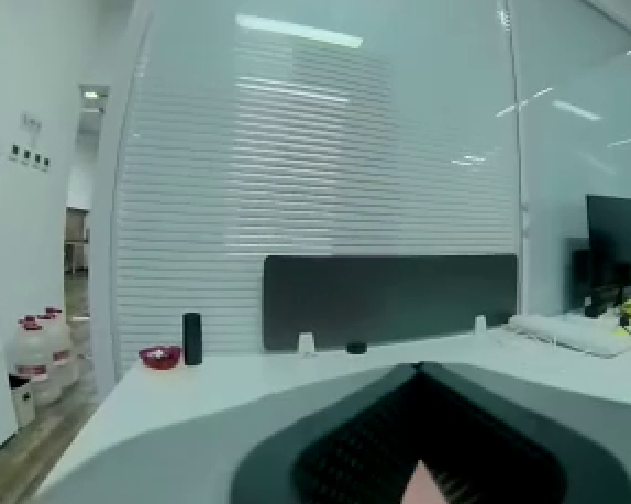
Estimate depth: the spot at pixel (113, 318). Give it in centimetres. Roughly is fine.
Maybe 81 centimetres.
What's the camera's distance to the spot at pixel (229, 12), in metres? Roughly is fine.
Roughly 0.80 metres.
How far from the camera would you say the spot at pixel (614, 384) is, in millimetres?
It's about 489 millimetres away.
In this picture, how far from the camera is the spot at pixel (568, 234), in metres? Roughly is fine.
Its depth is about 1.06 metres.
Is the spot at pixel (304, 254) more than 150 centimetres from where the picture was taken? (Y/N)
N
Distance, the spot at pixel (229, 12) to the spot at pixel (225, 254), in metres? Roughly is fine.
0.66 metres
